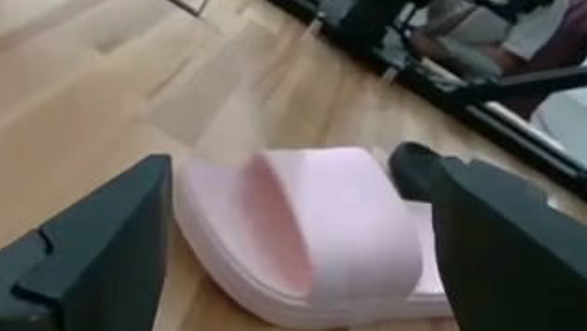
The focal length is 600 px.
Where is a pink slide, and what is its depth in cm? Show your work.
Location: (309, 237)
Opposite edges: (300, 151), (319, 328)
Span in the image = sqrt((319 - 300)^2 + (328 - 151)^2) = 178 px
Real span ≈ 9.7 cm
Depth = focal length * real span / span in the image = 600 * 9.7 / 178 = 32.7 cm
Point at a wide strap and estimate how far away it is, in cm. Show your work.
Location: (346, 206)
Opposite edges: (302, 151), (383, 298)
Span in the image = sqrt((383 - 302)^2 + (298 - 151)^2) = 168 px
Real span ≈ 9.2 cm
Depth = focal length * real span / span in the image = 600 * 9.2 / 168 = 32.9 cm
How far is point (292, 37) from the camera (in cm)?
68.8
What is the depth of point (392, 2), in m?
0.73
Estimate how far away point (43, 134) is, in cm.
34.2
